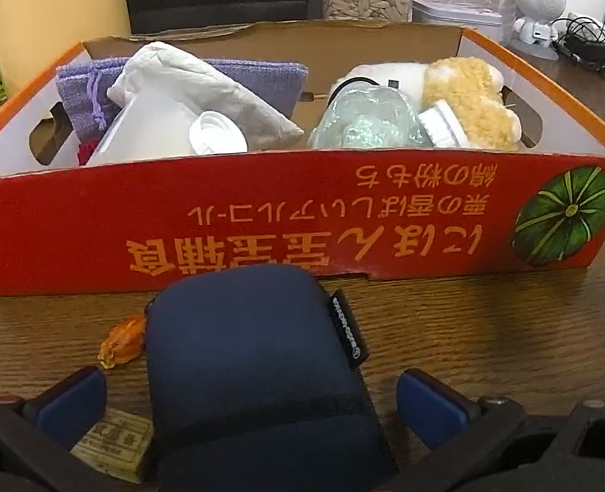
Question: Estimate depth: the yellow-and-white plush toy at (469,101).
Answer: Looks like 242 mm.

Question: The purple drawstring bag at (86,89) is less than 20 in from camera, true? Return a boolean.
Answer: True

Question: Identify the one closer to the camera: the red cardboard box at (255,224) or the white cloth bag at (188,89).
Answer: The red cardboard box, it seems.

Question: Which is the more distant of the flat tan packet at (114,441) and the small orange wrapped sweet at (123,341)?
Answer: The small orange wrapped sweet.

